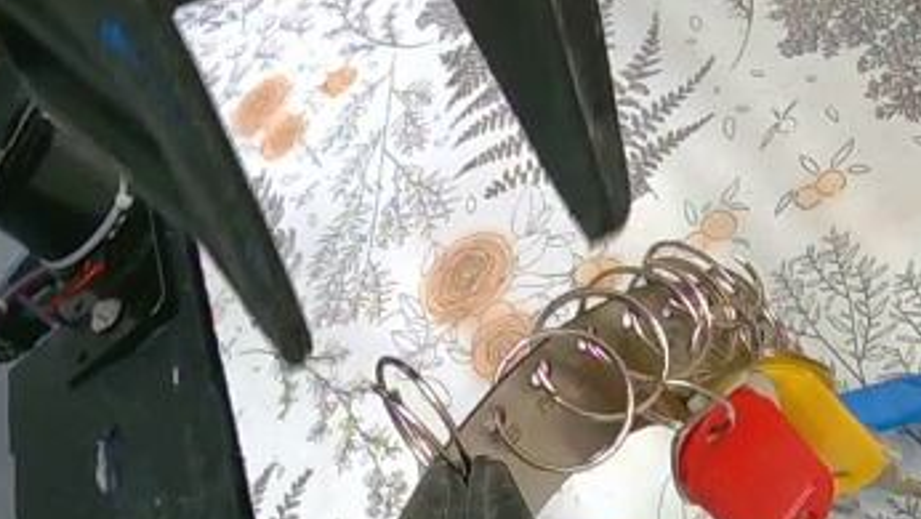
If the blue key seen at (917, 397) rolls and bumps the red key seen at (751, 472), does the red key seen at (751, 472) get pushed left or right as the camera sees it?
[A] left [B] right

A

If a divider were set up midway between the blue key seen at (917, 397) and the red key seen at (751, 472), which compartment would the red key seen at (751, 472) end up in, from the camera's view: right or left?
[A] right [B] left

B

